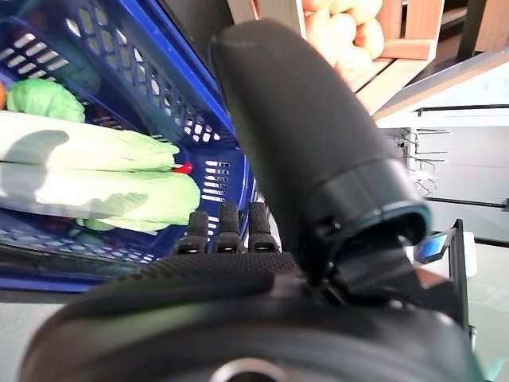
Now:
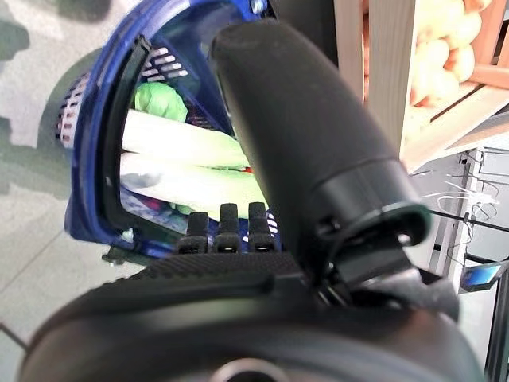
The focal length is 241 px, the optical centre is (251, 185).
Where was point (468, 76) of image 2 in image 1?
[380, 52]
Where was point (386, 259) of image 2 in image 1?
on the gripper
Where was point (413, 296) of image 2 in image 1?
on the gripper
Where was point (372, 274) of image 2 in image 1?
on the gripper
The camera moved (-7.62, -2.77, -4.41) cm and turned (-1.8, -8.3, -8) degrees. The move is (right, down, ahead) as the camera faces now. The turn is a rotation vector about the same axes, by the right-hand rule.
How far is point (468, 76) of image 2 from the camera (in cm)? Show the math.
Match in image 1: (380, 52)
Lens distortion: small
Corrected for the turn = (380, 52) rotated by (1.8, 8.3, 8) degrees = (453, 52)
Parallax in y = 52 - 76 = -24 px
Pixels from centre = 52 - 185 = -133 px
Depth = (focal length × move down - pixels from centre × move ahead) / parallax = (241 × (-2.77) - (-133) × (-4.41)) / (-24) = (-667.57 - 586.53) / (-24) = -1254.1 / (-24) = 52.3 cm
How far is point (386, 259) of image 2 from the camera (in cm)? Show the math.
Match in image 1: it moves with the camera, so can't triangulate
Estimated depth ≈ 5.5 cm
